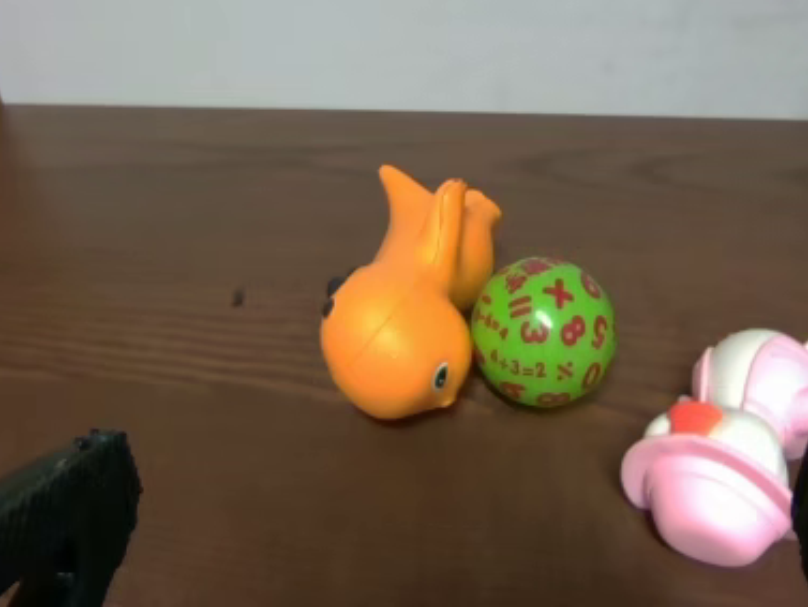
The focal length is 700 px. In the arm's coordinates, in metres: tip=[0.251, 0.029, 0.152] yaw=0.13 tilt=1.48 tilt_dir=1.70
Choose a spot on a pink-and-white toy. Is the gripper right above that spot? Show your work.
Pink-and-white toy: at (701, 470)
Where the gripper would land: below the image
Offset right in the image ≈ 0.085 m
Offset up in the image ≈ 0.100 m
Image right, in the arm's axes = (cos(yaw), sin(yaw)) = (cos(0.13), sin(0.13)) = (0.992, 0.130)
Image up, in the arm's axes = (-sin(yaw), cos(yaw)) = (-0.130, 0.992)
Move = offset right · image right + offset up · image up = 0.085 · (0.992, 0.130) + 0.100 · (-0.130, 0.992) = (0.071, 0.110) m
Goal = tip + move = (0.251, 0.029) + (0.071, 0.110) = (0.322, 0.139) m
Length of the move = √(0.071² + 0.110²) = 0.131 m
Lined up (within 0.02 m)? 0.131 ≥ 0.02, so no
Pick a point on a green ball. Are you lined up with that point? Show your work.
Green ball: at (541, 314)
Where the gripper would land: below the image
Offset right in the image ≈ 0.034 m
Offset up in the image ≈ 0.169 m
Image right, in the arm's axes = (cos(yaw), sin(yaw)) = (cos(0.13), sin(0.13)) = (0.992, 0.130)
Image up, in the arm's axes = (-sin(yaw), cos(yaw)) = (-0.130, 0.992)
Move = offset right · image right + offset up · image up = 0.034 · (0.992, 0.130) + 0.169 · (-0.130, 0.992) = (0.012, 0.172) m
Goal = tip + move = (0.251, 0.029) + (0.012, 0.172) = (0.263, 0.201) m
Length of the move = √(0.012² + 0.172²) = 0.172 m
Lined up (within 0.02 m)? 0.172 ≥ 0.02, so no
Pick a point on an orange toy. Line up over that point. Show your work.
Orange toy: at (393, 331)
Where the gripper would land: below the image
Offset right in the image ≈ -0.028 m
Offset up in the image ≈ 0.164 m
Image right, in the arm's axes = (cos(yaw), sin(yaw)) = (cos(0.13), sin(0.13)) = (0.992, 0.130)
Image up, in the arm's axes = (-sin(yaw), cos(yaw)) = (-0.130, 0.992)
Move = offset right · image right + offset up · image up = -0.028 · (0.992, 0.130) + 0.164 · (-0.130, 0.992) = (-0.049, 0.159) m
Goal = tip + move = (0.251, 0.029) + (-0.049, 0.159) = (0.202, 0.188) m
Length of the move = √((-0.049)² + 0.159²) = 0.166 m
Lined up to begin with (within 0.02 m)? 0.166 ≥ 0.02, so no
